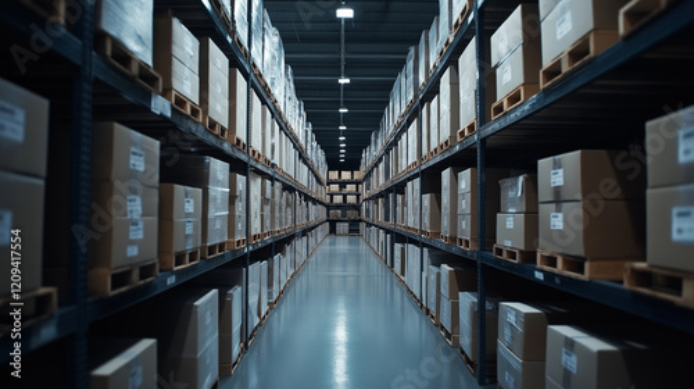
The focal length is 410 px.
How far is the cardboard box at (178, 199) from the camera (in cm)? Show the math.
Edge pixels: (159, 201), (202, 201)
Actual size: about 26.2 cm
Apparent size = 202 - 159 = 43 px
Distance = focal length * actual size / apparent size = 410 * 26.2 / 43 = 249.8 cm
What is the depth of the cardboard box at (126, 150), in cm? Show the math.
Edge pixels: (92, 154), (159, 154)
Actual size: about 30.3 cm
Apparent size = 159 - 92 = 67 px
Distance = focal length * actual size / apparent size = 410 * 30.3 / 67 = 185.4 cm
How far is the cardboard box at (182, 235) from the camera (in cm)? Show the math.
Edge pixels: (158, 235), (201, 235)
Actual size: about 26.0 cm
Apparent size = 201 - 158 = 43 px
Distance = focal length * actual size / apparent size = 410 * 26.0 / 43 = 247.9 cm
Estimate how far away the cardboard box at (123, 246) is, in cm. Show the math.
Edge pixels: (89, 243), (157, 243)
Actual size: about 31.5 cm
Apparent size = 157 - 89 = 68 px
Distance = focal length * actual size / apparent size = 410 * 31.5 / 68 = 189.9 cm
